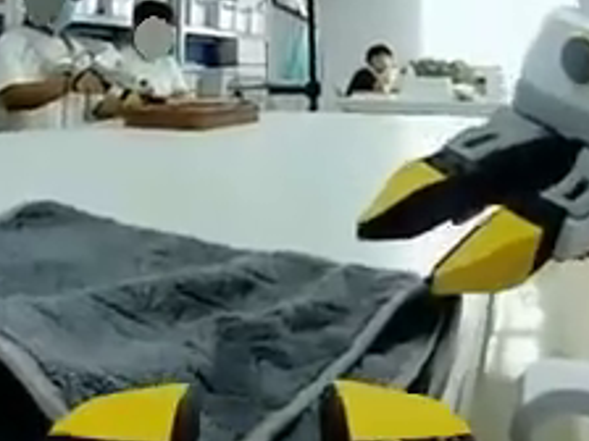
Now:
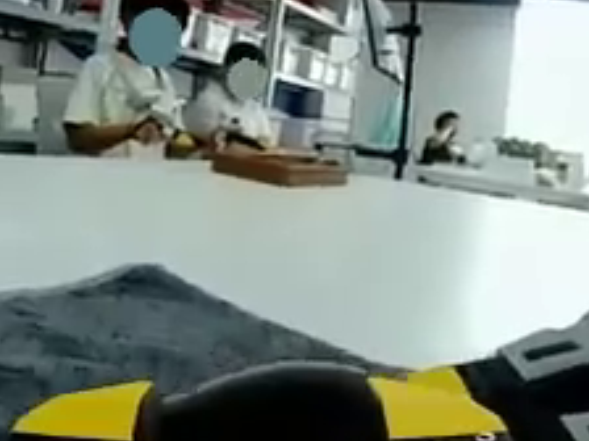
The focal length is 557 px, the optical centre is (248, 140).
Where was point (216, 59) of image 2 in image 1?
[125, 22]
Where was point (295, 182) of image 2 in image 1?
[208, 125]
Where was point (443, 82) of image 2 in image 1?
[353, 14]
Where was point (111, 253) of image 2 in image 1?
[21, 204]
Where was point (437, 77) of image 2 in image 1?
[347, 10]
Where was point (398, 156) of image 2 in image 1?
[310, 89]
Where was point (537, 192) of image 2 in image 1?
[456, 107]
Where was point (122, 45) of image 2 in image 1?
[27, 20]
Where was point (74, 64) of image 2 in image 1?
out of view
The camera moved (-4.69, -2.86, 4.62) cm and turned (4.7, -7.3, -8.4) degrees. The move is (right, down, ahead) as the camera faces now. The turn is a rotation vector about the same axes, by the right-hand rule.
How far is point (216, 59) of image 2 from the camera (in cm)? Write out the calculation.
Match in image 1: (125, 22)
Lens distortion: small
Without the rotation = (125, 22) rotated by (-4.7, 7.3, 8.4) degrees = (213, 60)
Disparity in x = 213 - 216 = -3 px, too small to triangulate
Depth by eye: about 350.6 cm
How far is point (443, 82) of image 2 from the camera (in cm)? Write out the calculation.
Match in image 1: (353, 14)
Lens distortion: too large to triangulate
Depth by eye: about 596.2 cm
